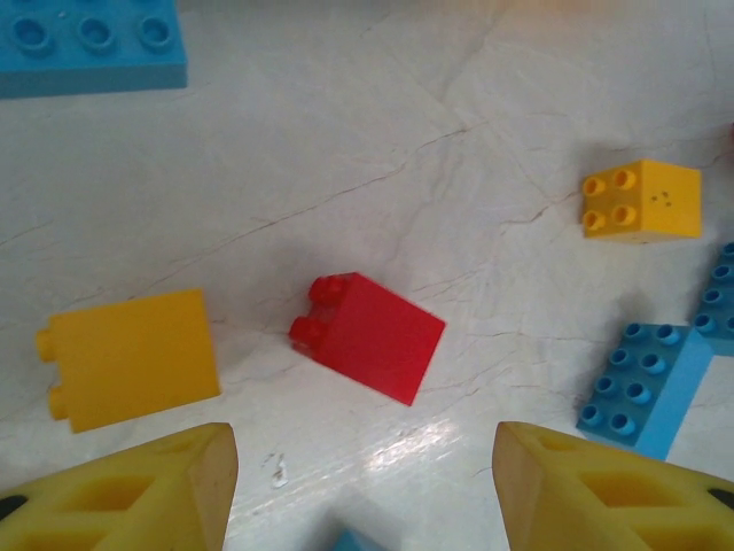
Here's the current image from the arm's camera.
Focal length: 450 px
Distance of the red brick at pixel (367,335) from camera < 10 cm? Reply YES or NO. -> NO.
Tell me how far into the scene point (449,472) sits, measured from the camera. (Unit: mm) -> 190 mm.
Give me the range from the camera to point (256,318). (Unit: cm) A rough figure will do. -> 16 cm.
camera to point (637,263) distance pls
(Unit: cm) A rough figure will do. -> 23 cm.
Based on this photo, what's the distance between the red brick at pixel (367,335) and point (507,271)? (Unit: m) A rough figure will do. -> 0.09 m.
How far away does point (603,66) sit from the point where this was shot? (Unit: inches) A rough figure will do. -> 9 in.
